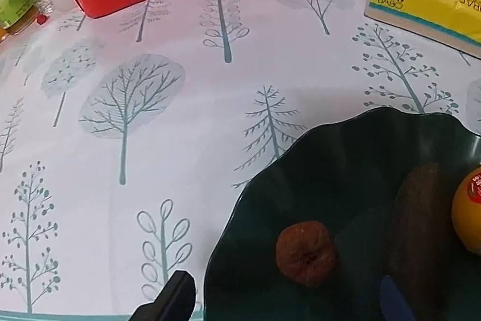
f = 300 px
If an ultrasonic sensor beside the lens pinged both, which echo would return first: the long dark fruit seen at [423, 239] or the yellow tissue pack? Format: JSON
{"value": "the long dark fruit"}
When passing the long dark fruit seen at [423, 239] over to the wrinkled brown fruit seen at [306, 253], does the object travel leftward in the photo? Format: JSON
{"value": "yes"}
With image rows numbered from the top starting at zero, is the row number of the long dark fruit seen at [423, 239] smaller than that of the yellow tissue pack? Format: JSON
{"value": "no"}
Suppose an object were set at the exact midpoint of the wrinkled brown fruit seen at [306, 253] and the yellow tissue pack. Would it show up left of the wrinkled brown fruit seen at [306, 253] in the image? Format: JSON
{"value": "no"}
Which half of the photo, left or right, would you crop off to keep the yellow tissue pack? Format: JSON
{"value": "left"}
